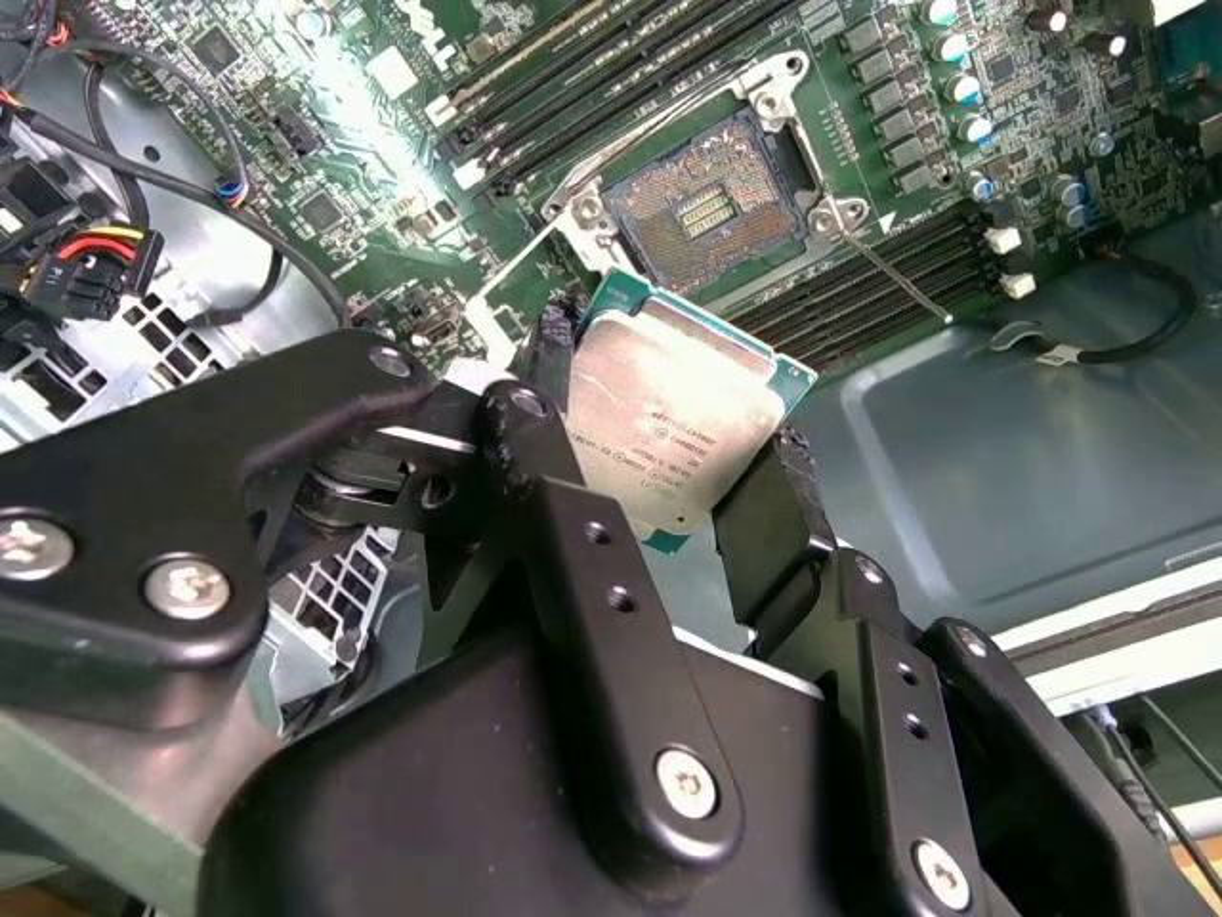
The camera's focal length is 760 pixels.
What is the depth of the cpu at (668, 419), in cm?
15.5
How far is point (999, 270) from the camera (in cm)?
27.3
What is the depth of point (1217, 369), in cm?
22.2
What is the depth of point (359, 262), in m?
0.289
